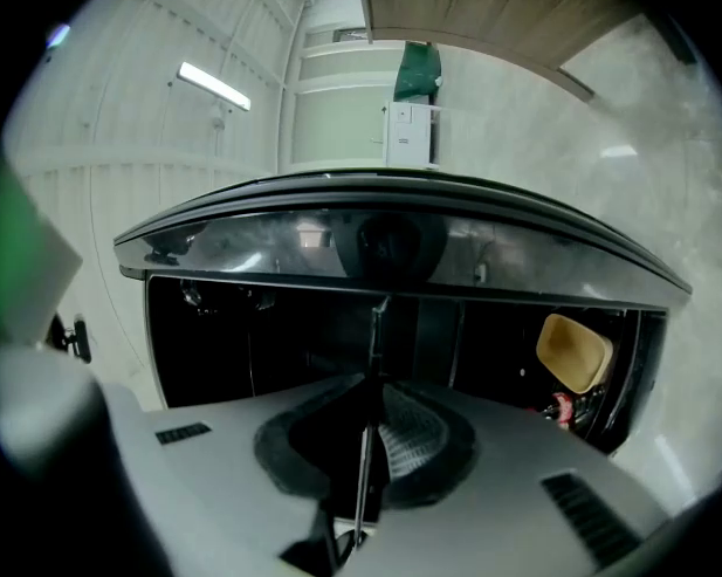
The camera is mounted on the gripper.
How far away from the viewer does the spot at (x=270, y=163) sit?
Answer: 2.6 m.
I'm trying to tell which is farther from the camera, the spot at (x=226, y=160) or the spot at (x=513, y=162).
Answer: The spot at (x=226, y=160).
Give me the range from the camera to the spot at (x=384, y=146).
Answer: 2.1 m.
From the camera, how far is the spot at (x=345, y=164)?
Answer: 2.6 m.
Could you estimate how far the spot at (x=428, y=148) is from the camera?
Answer: 2.0 m.
